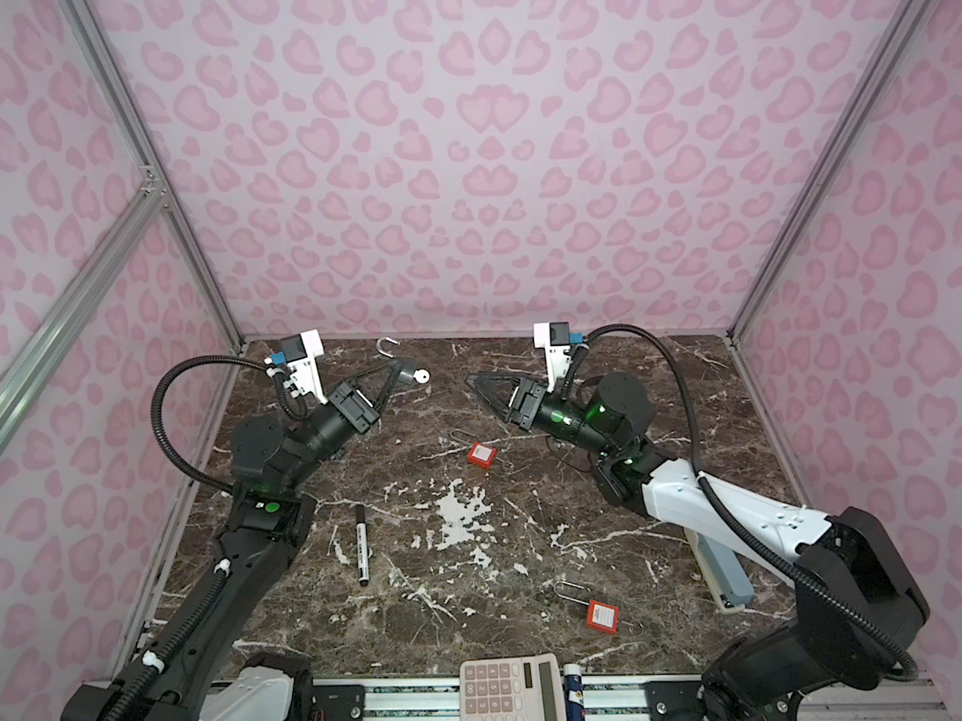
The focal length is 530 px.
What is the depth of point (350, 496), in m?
0.971
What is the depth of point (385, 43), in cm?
81.6
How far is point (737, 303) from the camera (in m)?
1.204
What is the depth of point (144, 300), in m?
0.945
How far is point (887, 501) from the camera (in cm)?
85.4
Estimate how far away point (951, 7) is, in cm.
72.6
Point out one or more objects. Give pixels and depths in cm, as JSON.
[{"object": "aluminium front rail", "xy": [407, 715], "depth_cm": 76.2}, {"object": "pink white calculator", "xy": [507, 707], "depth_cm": 73.7}, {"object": "blue white glue stick", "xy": [576, 715], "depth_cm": 72.6}]
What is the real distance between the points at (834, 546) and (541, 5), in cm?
80.4
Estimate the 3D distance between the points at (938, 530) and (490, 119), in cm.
93.9
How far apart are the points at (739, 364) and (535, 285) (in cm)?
50.9
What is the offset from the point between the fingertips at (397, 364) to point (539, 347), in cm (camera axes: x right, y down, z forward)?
18.3, -2.2, 0.5
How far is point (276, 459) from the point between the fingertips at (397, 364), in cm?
20.2
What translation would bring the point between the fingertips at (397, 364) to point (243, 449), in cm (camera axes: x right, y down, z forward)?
-14.2, 9.2, -14.0
